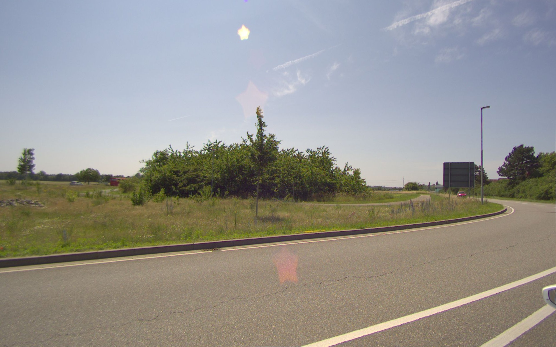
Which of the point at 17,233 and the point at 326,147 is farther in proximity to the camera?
the point at 326,147

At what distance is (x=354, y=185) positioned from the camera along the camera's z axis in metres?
36.9

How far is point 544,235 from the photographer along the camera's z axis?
8711 millimetres

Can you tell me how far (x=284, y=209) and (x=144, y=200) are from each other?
9359 mm

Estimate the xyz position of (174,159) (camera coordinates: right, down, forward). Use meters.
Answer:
(-15.47, -2.32, 41.66)

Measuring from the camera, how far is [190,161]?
42800mm

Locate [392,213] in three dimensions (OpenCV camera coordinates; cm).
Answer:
(539, 176, 1372)

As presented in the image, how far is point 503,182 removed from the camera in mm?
73197

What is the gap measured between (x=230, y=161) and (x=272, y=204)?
670 inches

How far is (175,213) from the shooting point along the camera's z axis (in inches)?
577

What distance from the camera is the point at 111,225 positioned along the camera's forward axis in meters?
9.65

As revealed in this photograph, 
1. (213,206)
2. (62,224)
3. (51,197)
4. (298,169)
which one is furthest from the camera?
(298,169)

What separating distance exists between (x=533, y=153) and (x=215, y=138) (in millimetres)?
76867

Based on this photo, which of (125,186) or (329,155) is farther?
(125,186)

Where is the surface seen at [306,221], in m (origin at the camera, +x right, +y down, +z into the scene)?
(1.04, 1.78, 11.38)

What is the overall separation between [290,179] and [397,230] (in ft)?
75.2

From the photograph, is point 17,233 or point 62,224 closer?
point 17,233

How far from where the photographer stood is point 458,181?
35512mm

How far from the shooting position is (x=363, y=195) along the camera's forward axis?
113ft

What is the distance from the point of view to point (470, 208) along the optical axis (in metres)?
18.3

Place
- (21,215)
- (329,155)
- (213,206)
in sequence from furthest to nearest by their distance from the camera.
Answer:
(329,155) → (213,206) → (21,215)

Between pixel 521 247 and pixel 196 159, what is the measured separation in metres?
38.2

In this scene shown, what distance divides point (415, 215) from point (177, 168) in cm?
3188
